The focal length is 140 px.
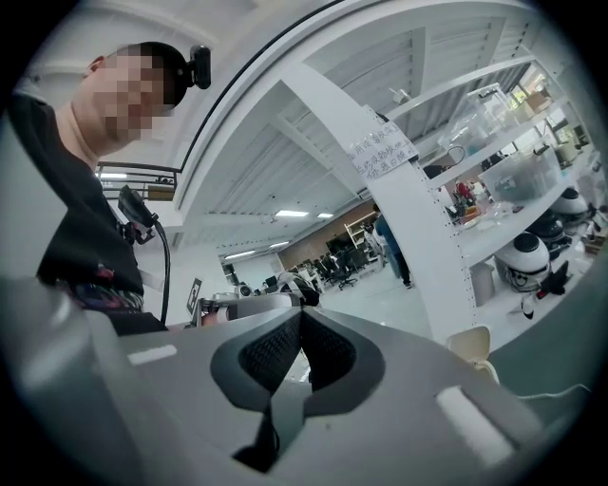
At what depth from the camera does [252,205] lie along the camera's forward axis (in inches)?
116.80

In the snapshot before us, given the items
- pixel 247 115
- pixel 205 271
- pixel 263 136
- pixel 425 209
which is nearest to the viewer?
pixel 425 209

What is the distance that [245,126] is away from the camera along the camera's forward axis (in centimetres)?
107.0

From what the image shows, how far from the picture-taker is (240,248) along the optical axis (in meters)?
4.338

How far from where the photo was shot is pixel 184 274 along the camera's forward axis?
2.796m

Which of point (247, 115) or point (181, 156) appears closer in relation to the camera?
point (247, 115)

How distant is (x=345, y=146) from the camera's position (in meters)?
0.616

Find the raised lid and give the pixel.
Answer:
[471, 344]

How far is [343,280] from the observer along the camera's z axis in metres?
4.725

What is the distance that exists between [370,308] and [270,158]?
331.7 centimetres

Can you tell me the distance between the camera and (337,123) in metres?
0.612

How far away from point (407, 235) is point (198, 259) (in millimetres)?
4206

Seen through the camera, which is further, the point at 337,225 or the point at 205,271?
the point at 337,225

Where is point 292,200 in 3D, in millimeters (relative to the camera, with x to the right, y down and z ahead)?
(-316, -1029, 3548)

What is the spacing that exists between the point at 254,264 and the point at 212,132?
4235 millimetres

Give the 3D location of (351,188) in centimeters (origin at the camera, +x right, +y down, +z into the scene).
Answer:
(140.8, -157.1, 399.7)

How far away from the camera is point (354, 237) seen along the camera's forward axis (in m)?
4.560

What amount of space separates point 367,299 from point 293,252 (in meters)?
3.041
